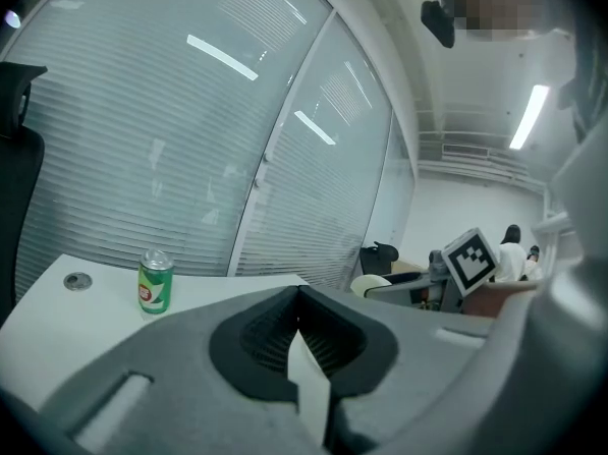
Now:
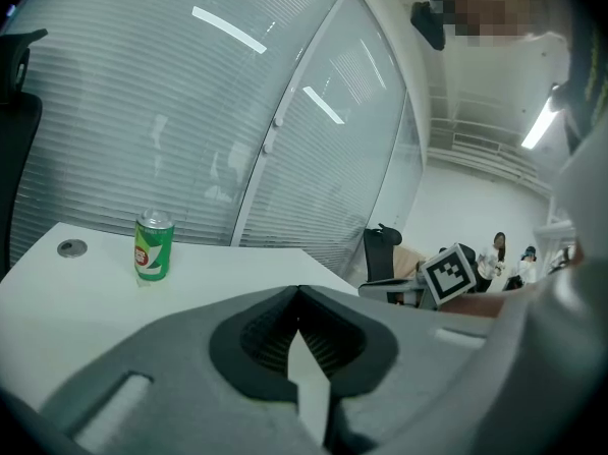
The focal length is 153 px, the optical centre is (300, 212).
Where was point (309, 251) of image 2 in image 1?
[305, 275]
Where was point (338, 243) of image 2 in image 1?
[336, 262]
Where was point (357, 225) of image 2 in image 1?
[353, 244]
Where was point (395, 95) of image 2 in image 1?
[384, 112]
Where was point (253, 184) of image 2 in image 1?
[248, 209]
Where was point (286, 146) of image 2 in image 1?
[281, 167]
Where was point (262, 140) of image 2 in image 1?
[257, 164]
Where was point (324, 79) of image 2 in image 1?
[314, 103]
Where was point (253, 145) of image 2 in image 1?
[248, 168]
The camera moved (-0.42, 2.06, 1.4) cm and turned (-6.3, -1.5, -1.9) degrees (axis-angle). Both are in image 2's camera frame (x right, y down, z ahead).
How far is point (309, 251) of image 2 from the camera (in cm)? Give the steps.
Same point in image 1: (305, 275)
Lens distortion: small
Without the rotation = (305, 275) rotated by (6.3, 1.5, 1.9) degrees = (307, 256)
Shift in y = 256 − 251 = 5 px, too small to triangulate
Depth by eye ≈ 83.5 cm
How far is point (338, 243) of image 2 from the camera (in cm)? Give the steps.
Same point in image 1: (336, 262)
Lens distortion: small
Without the rotation = (336, 262) rotated by (6.3, 1.5, 1.9) degrees = (338, 245)
Shift in y = 245 − 243 = 2 px, too small to triangulate
Depth by eye ≈ 103.8 cm
